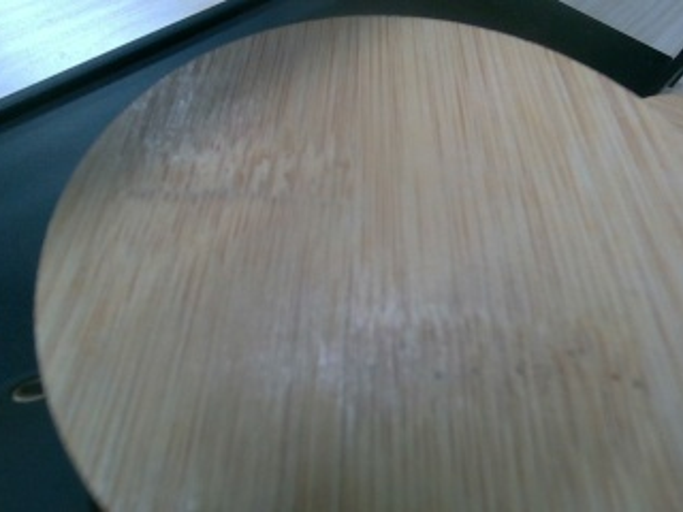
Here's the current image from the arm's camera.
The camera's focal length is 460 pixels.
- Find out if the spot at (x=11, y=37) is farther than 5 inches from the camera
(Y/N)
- Y
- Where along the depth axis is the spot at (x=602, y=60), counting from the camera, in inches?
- It's about 11 inches away.
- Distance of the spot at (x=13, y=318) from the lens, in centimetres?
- Roughly 15 centimetres.
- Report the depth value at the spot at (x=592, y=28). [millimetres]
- About 289 millimetres from the camera.
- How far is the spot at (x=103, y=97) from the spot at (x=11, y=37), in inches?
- About 3 inches.
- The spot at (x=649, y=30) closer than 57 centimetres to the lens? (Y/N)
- Y
